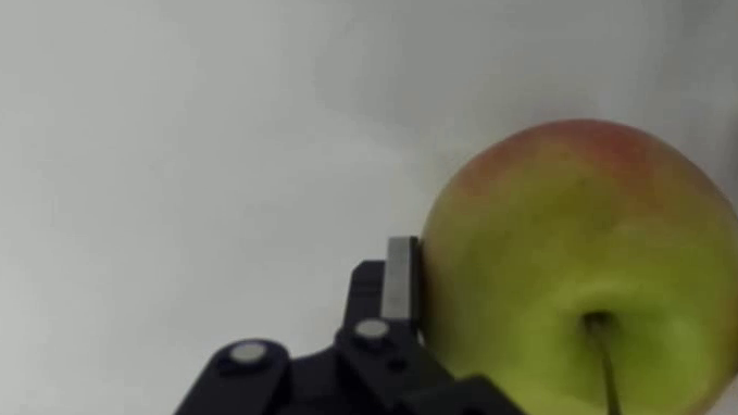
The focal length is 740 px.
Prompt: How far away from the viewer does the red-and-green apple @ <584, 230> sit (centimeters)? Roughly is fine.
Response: It's roughly 13 centimeters from the lens.

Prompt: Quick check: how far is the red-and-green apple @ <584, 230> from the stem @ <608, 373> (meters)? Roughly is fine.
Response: Just about 0.03 meters.

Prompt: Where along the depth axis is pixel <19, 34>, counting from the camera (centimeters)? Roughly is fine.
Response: Roughly 17 centimeters from the viewpoint.

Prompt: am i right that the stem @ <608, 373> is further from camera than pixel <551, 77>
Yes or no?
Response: no

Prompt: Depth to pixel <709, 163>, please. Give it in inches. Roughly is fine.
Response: Depth: 7 inches.

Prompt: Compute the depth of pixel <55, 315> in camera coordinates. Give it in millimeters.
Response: About 199 millimeters from the camera.

